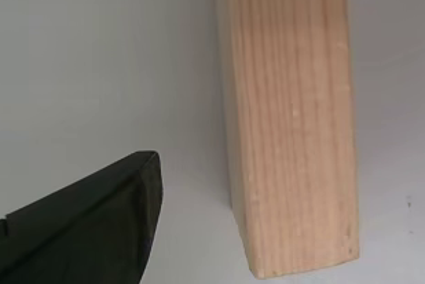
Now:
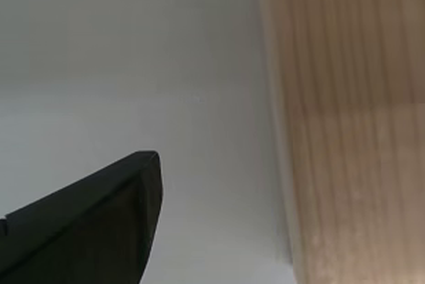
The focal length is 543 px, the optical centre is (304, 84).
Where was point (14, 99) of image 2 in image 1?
[28, 80]
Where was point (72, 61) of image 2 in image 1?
[74, 54]
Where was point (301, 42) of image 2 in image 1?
[248, 55]
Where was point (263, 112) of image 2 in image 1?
[216, 98]
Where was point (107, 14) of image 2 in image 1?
[103, 20]
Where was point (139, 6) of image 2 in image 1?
[128, 15]
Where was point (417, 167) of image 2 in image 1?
[316, 136]
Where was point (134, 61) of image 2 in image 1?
[122, 56]
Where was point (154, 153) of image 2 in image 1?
on the gripper
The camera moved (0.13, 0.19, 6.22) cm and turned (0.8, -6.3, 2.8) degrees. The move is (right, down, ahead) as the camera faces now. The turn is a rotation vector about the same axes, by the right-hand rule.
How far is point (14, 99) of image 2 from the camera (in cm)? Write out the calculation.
Match in image 1: (28, 80)
Lens distortion: small
Without the rotation = (28, 80) rotated by (-0.8, 6.3, -2.8) degrees = (100, 99)
Parallax in x = 100 − 14 = 86 px
Pixels from centre = 100 − 304 = -204 px
Depth = (focal length × move right − pixels from centre × move ahead) ÷ parallax = (543 × 0.13 − (-204) × 6.22) ÷ 86 = (70.59 − (-1268.88)) ÷ 86 = 1339.47 ÷ 86 = 15.6 cm
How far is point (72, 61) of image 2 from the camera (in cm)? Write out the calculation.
Match in image 1: (74, 54)
Lens distortion: small
Without the rotation = (74, 54) rotated by (-0.8, 6.3, -2.8) degrees = (141, 72)
Parallax in x = 141 − 72 = 69 px
Pixels from centre = 141 − 304 = -163 px
Depth = (focal length × move right − pixels from centre × move ahead) ÷ parallax = (543 × 0.13 − (-163) × 6.22) ÷ 69 = (70.59 − (-1013.86)) ÷ 69 = 1084.45 ÷ 69 = 15.7 cm
